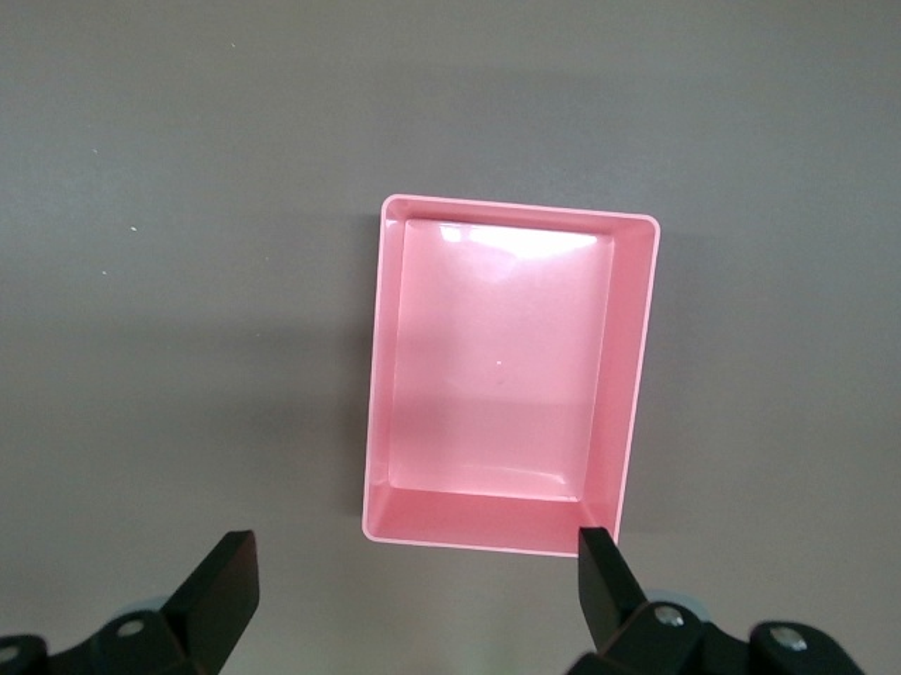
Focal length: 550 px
### left/right + up/down from the tool axis to the pink bin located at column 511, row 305
A. 76 millimetres to the left and 47 millimetres up B. 76 millimetres to the left and 47 millimetres down C. 76 millimetres to the right and 47 millimetres up D. 76 millimetres to the right and 47 millimetres down
C

### Please tell me the depth of the pink bin as seen from the camera.
A. 578 millimetres B. 280 millimetres
A

